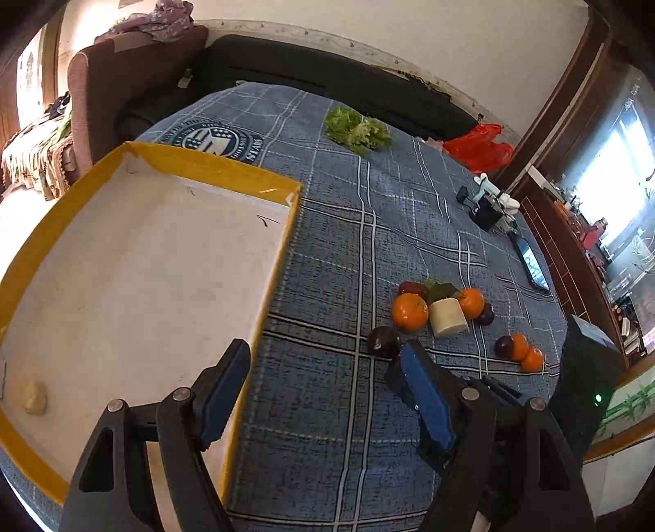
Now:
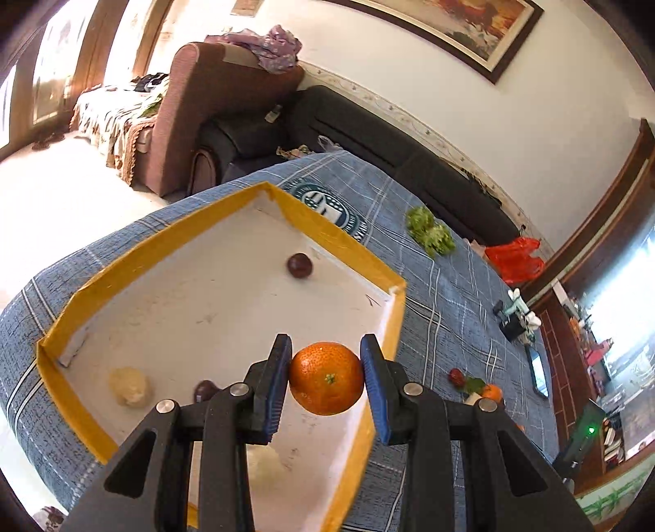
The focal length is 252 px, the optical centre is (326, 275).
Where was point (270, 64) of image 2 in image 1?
[163, 35]
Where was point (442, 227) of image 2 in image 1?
[370, 122]
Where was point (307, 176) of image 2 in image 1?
[192, 118]
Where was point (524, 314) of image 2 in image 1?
[496, 197]
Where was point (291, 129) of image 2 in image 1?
[206, 86]
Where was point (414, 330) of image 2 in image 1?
[337, 240]
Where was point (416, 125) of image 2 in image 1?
[338, 41]
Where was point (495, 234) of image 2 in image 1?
[452, 128]
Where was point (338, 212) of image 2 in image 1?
[226, 140]
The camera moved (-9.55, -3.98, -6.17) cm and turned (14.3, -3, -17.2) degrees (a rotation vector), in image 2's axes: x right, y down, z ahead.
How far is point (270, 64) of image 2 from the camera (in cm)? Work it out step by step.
In image 1: (163, 35)
Lens distortion: too large to triangulate
Depth ~ 94.7 cm
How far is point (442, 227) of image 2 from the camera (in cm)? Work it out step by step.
In image 1: (370, 122)
Lens distortion: too large to triangulate
Depth ~ 55.6 cm
